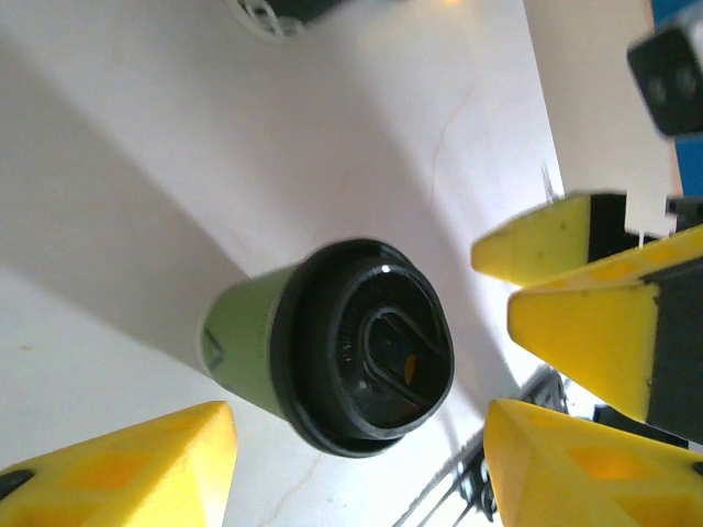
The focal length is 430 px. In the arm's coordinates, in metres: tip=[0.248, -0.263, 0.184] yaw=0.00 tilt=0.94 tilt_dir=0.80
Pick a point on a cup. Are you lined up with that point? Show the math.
Cup: at (333, 340)
Going straight down, the gripper lands at: (129, 377)
Gap right in the picture ≈ 0.030 m
Gap up in the picture ≈ 0.017 m
Picture right, in the arm's axes = (cos(yaw), sin(yaw)) = (cos(0.00), sin(0.00)) = (1.000, 0.000)
Picture up, in the arm's axes = (-sin(yaw), cos(yaw)) = (0.000, 1.000)
Move = gap right × picture right + gap up × picture up = 0.030 × (1.000, 0.000) + 0.017 × (0.000, 1.000) = (0.030, 0.017) m
Target = tip + move = (0.248, -0.263) + (0.030, 0.017) = (0.278, -0.246) m
Distance to move = √(0.030² + 0.017²) = 0.034 m
Lined up (within 0.02 m)? 0.034 ≥ 0.02, so no
